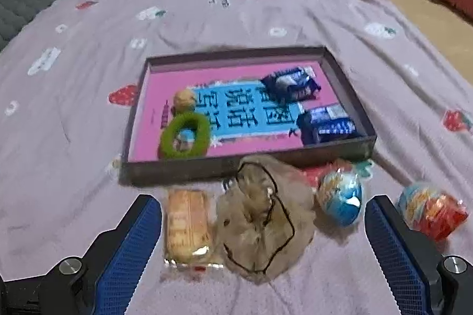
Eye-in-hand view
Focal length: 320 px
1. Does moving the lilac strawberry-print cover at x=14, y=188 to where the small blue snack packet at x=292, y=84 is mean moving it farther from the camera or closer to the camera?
Farther
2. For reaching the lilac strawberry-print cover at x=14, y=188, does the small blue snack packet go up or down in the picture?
Down
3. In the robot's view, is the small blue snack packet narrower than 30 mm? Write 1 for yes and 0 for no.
0
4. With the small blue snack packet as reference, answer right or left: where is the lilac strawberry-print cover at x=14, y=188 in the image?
Left
